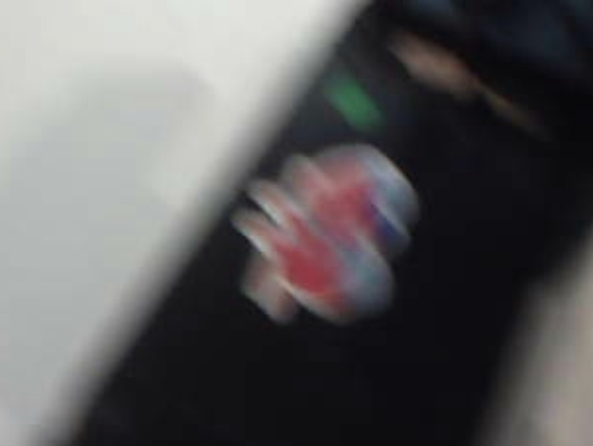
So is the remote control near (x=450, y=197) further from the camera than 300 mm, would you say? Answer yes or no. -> No
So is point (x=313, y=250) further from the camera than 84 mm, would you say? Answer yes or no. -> Yes
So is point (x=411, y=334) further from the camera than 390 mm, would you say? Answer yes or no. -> No
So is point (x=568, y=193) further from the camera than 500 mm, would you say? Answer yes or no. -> No
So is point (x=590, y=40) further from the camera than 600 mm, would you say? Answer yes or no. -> No
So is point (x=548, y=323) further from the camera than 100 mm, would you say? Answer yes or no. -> Yes
